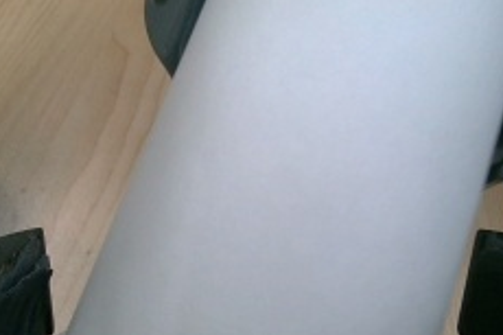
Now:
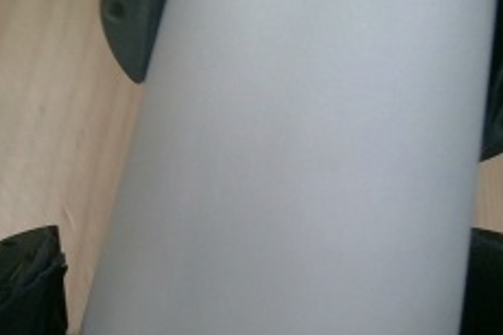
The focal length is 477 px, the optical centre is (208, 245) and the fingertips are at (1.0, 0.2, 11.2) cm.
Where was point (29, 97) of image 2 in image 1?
[81, 240]
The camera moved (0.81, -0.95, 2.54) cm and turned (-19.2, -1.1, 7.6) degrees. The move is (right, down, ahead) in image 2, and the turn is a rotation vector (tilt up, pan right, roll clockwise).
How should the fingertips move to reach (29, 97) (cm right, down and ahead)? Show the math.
Same point in image 1: (81, 240)
Lens distortion: small
Corrected for the turn = (81, 240) rotated by (19.2, 1.1, -7.6) degrees = (73, 92)
Disparity in x = 73 - 29 = 44 px
Pixels from centre = 73 - 208 = -135 px
Depth = (focal length · move right - pixels from centre · move ahead) / disparity = (477 · 0.81 - (-135) · 2.54) / 44 = (386.37 - (-342.9)) / 44 = 729.27 / 44 = 16.6 cm
Right of the camera = (x - centre x) · depth / focal length = (29 - 208) · 16.6 / 477 = -6.2 cm
Down from the camera = (y - centre y) · depth / focal length = (97 - 245) · 16.6 / 477 = -5.2 cm
Offset = (right, down, depth) - fingertips = (-6.2, -5.2, 16.6) - (1.0, 0.2, 11.2) = (-7.2, -5.4, 5.4) cm
Between the fingers? no
